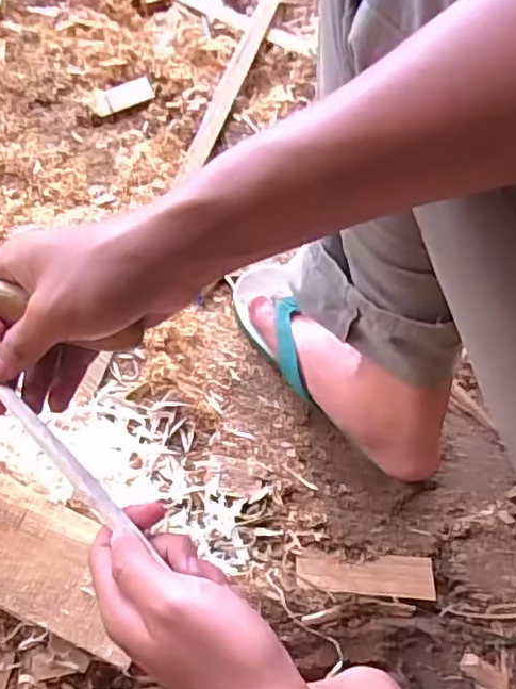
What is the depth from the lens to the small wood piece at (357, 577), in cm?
59.8
